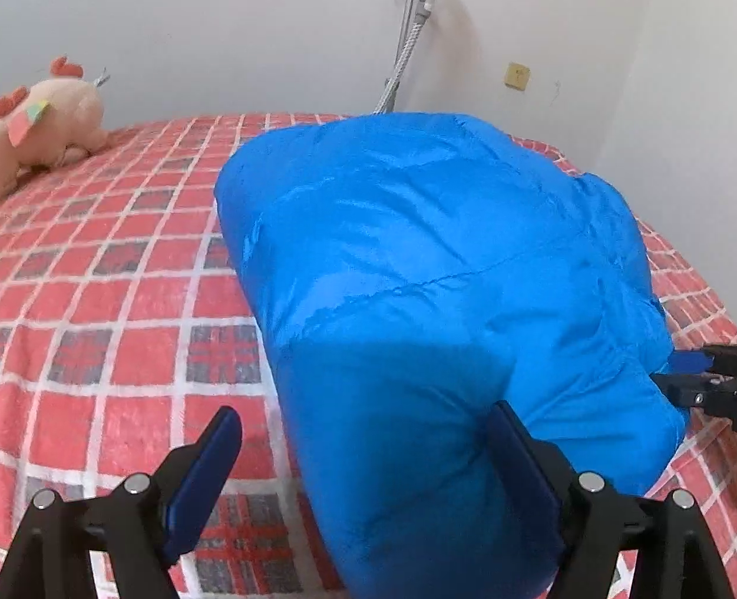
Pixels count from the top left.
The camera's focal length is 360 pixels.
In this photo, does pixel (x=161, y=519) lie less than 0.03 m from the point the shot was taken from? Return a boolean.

false

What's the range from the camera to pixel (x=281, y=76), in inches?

The estimated depth of pixel (x=281, y=76) from the camera is 34.6 in.

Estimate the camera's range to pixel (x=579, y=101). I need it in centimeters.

The z-distance from the camera to pixel (x=579, y=101) is 109.0 cm.

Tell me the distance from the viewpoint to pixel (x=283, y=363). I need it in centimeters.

Looking through the camera, pixel (x=283, y=363) is about 11.8 cm away.

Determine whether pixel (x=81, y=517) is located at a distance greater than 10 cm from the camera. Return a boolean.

false

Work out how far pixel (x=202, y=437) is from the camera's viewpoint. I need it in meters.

Pixel (x=202, y=437) has a depth from the camera of 0.086 m.

